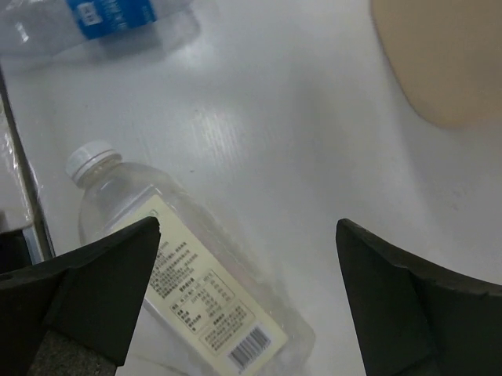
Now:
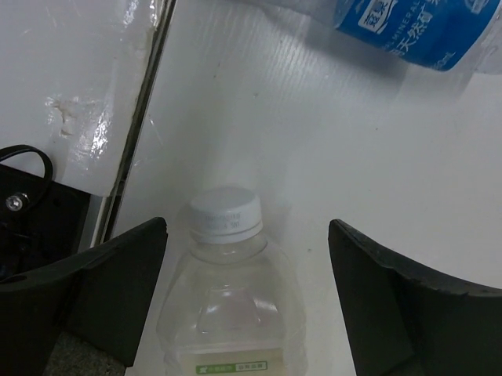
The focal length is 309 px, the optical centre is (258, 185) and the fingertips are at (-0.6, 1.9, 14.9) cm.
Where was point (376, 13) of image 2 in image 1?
[89, 13]
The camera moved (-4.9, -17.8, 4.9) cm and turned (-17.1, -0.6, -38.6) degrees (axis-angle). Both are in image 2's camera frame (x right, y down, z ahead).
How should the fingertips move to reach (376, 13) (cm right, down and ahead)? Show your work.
Same point in image 1: (89, 13)
Lens distortion: small
Without the rotation = (89, 13) rotated by (17.1, 0.6, 38.6) degrees = (266, -231)
Shift in y = -231 - 13 = -244 px
Pixels from centre = -231 - 185 = -416 px
Depth = (focal length · move down - pixels from centre · move ahead) / shift = (309 · (-17.8) - (-416) · 4.9) / (-244) = (-5500.2 - (-2038.4)) / (-244) = -3461.8 / (-244) = 14.2 cm
Right of the camera = (x - centre x) · depth / focal length = (376 - 258) · 14.2 / 309 = 5.4 cm
Down from the camera = (y - centre y) · depth / focal length = (13 - 185) · 14.2 / 309 = -7.9 cm
Offset = (right, down, depth) - fingertips = (5.4, -7.9, 14.2) - (-0.6, 1.9, 14.9) = (6.0, -9.8, -0.7) cm
Is that point where the fingertips would close? no
